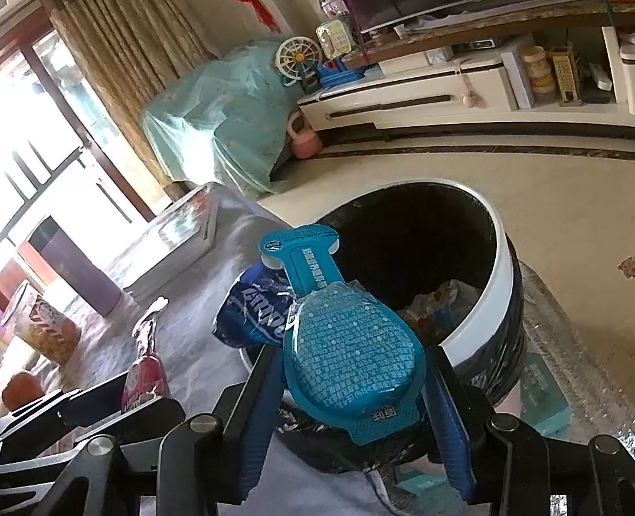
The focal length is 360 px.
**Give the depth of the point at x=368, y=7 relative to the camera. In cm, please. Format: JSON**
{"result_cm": 126.3}

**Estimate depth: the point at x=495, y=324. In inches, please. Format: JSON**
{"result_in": 6.7}

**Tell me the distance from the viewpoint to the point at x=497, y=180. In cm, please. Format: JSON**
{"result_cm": 100.9}

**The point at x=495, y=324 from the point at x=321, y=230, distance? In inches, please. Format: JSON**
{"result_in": 4.0}

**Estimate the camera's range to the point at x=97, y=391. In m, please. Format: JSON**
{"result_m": 0.167}

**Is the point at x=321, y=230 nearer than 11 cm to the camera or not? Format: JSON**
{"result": false}

